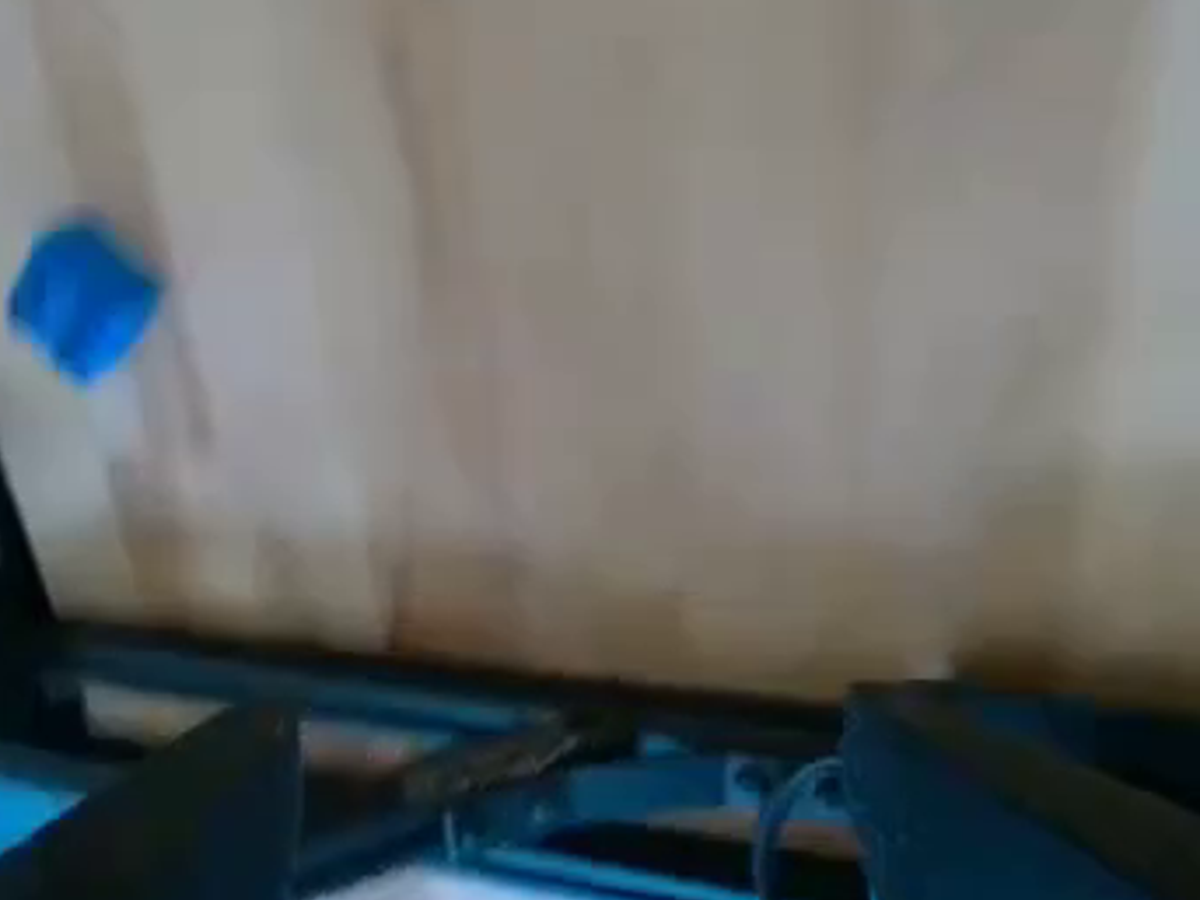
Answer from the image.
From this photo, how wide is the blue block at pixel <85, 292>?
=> 4 cm
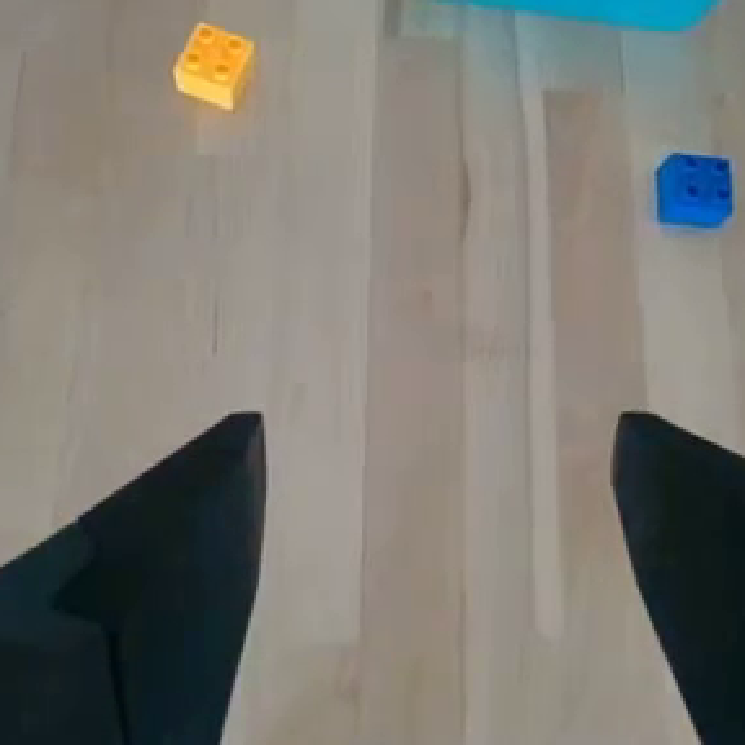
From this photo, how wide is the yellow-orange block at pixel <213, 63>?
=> 4 cm
